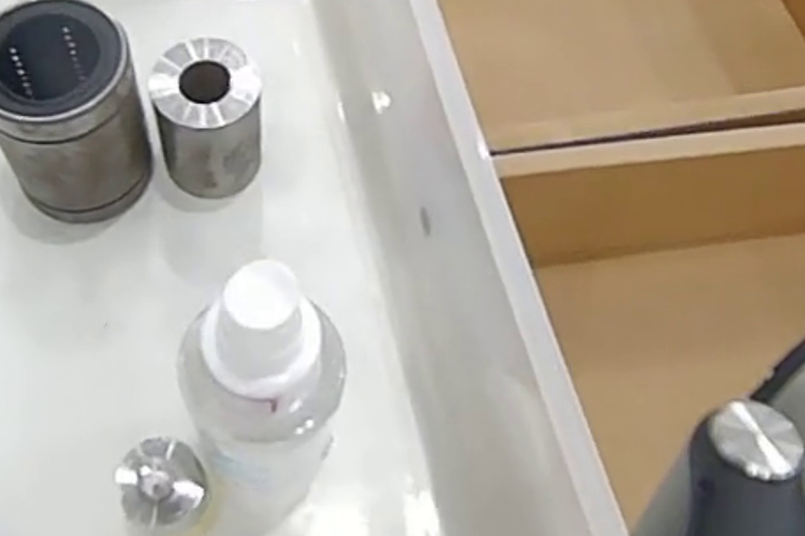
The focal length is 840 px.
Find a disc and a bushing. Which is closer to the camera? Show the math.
Disc: at (164, 485), depth: about 22.6 cm
Bushing: at (206, 116), depth: about 28.4 cm
Compare the depths: 22.6 < 28.4
Answer: disc
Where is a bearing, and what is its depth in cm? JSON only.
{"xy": [57, 109], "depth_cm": 25.9}
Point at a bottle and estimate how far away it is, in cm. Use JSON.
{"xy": [262, 399], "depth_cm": 18.0}
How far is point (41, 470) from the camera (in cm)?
27.6
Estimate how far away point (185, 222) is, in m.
0.321
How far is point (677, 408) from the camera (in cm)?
29.1
